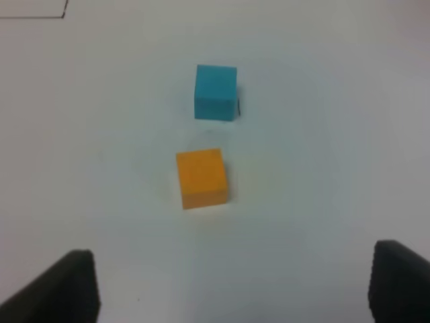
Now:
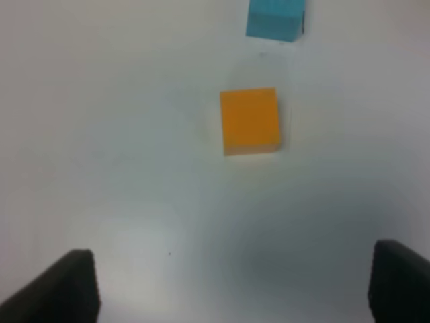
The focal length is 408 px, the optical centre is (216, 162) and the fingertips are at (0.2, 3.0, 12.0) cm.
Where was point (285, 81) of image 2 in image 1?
[229, 149]
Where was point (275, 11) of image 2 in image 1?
[214, 95]
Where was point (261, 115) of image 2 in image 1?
[210, 168]
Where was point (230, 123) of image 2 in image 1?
[186, 176]
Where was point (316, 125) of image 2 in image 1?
[258, 180]
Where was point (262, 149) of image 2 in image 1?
[214, 198]
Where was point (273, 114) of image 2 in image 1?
[220, 167]
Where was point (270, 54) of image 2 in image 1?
[214, 131]
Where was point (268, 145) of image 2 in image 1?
[218, 192]
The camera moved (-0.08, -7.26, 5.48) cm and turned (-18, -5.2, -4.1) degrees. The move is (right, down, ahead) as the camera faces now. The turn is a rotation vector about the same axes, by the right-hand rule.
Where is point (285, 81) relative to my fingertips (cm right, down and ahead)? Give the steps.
In image 1: (229, 149)
Lens distortion: small
Corrected for the turn = (229, 149) rotated by (18, 5.2, 4.1) degrees = (274, 17)
Shift in y = 17 − 81 = -64 px
Pixels from centre = 17 − 162 = -145 px
Depth = (focal length × move down − pixels from centre × move ahead) ÷ shift = (408 × (-7.26) − (-145) × 5.48) ÷ (-64) = (-2962.08 − (-794.6)) ÷ (-64) = -2167.48 ÷ (-64) = 33.9 cm
Right of the camera = (x − centre x) × depth ÷ focal length = (285 − 216) × 33.9 ÷ 408 = 5.7 cm
Down from the camera = (y − centre y) × depth ÷ focal length = (81 − 162) × 33.9 ÷ 408 = -6.7 cm
From the fingertips = (right, down, depth) − fingertips = (5.7, -6.7, 33.9) − (0.2, 3.0, 12.0) = (5.5, -9.7, 21.9) cm
Between the fingers? no
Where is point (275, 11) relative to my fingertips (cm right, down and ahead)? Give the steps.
In image 1: (214, 95)
Lens distortion: small
Corrected for the turn = (214, 95) rotated by (18, 5.2, 4.1) degrees = (264, -48)
Shift in y = -48 − 11 = -59 px
Pixels from centre = -48 − 162 = -210 px
Depth = (focal length × move down − pixels from centre × move ahead) ÷ shift = (408 × (-7.26) − (-210) × 5.48) ÷ (-59) = (-2962.08 − (-1150.8)) ÷ (-59) = -1811.28 ÷ (-59) = 30.7 cm
Right of the camera ≈ 4.4 cm
Down from the camera ≈ -11.2 cm
From the fingertips = (right, down, depth) − fingertips = (4.4, -11.2, 30.7) − (0.2, 3.0, 12.0) = (4.2, -14.2, 18.7) cm
Between the fingers? no
